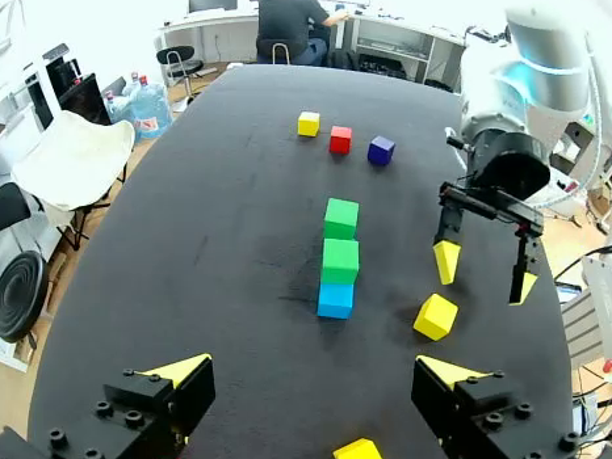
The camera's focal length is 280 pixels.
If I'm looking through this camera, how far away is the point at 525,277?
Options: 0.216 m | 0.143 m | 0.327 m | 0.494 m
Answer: 0.216 m
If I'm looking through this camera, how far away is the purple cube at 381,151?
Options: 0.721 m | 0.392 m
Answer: 0.392 m
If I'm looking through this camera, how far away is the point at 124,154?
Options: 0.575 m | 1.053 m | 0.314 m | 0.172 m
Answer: 1.053 m
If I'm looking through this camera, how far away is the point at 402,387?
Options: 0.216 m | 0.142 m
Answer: 0.216 m
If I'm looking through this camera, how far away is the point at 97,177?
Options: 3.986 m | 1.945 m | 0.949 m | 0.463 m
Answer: 0.949 m
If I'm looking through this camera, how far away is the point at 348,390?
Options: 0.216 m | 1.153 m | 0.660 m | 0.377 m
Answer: 0.216 m
